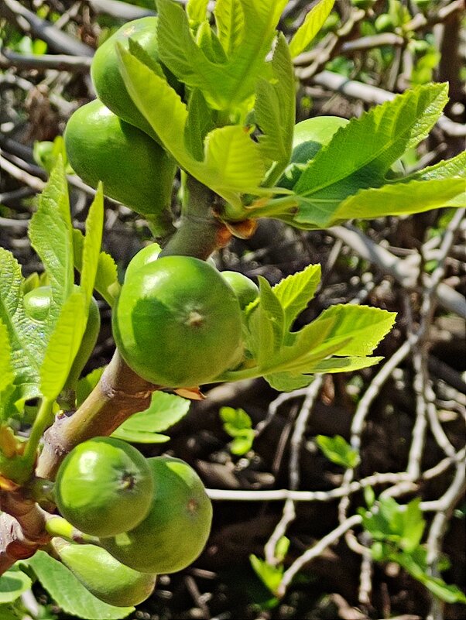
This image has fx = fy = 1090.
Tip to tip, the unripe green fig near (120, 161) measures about 42 mm.
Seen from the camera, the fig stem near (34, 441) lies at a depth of 350 mm.
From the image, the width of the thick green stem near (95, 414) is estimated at 13 mm.
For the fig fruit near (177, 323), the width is 37 mm.
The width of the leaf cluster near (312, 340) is 45 mm.
